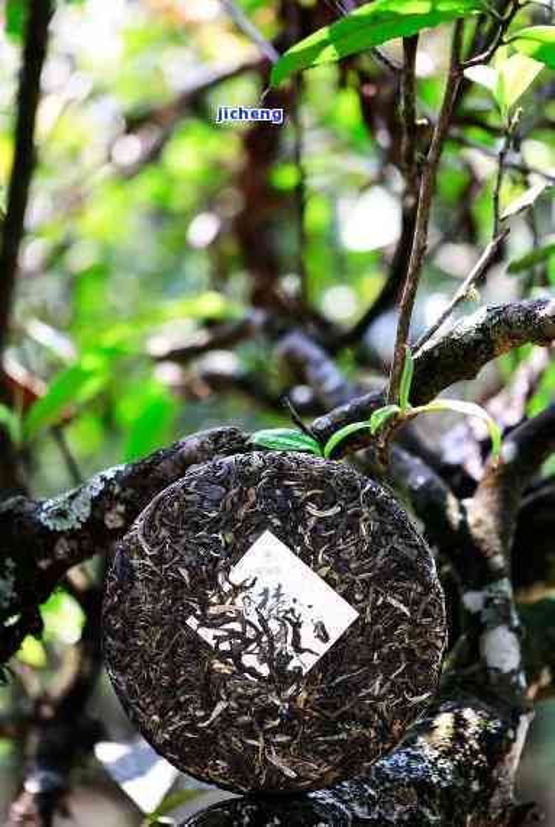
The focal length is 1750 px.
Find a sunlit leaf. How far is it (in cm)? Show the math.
Pixel: (467, 412)
Edges: (434, 401), (500, 434)
Span in pixels = √((500 − 434)² + (434 − 401)²) = 74 px
Actual span ≈ 4.2 cm
Distance from the camera = focal length × actual span / span in pixels = 1750 × 4.2 / 74 = 99.3 cm
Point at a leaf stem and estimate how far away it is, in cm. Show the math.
Pixel: (425, 212)
Edges: (390, 404), (460, 21)
Span in pixels = √((460 − 390)² + (404 − 21)²) = 389 px
Actual span ≈ 21.7 cm
Distance from the camera = focal length × actual span / span in pixels = 1750 × 21.7 / 389 = 97.6 cm
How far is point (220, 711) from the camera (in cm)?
96.6
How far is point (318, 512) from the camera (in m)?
0.991
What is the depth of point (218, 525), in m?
0.990
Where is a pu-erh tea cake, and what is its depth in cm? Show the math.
Pixel: (273, 623)
Edges: (220, 460), (325, 785)
Span in pixels = √((325 − 220)² + (785 − 460)²) = 342 px
Actual span ≈ 19.0 cm
Distance from the camera = focal length × actual span / span in pixels = 1750 × 19.0 / 342 = 97.2 cm
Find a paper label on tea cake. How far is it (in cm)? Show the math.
Pixel: (274, 612)
Edges: (187, 620), (355, 611)
Span in pixels = √((355 − 187)² + (620 − 611)²) = 168 px
Actual span ≈ 9.3 cm
Distance from the camera = focal length × actual span / span in pixels = 1750 × 9.3 / 168 = 96.9 cm
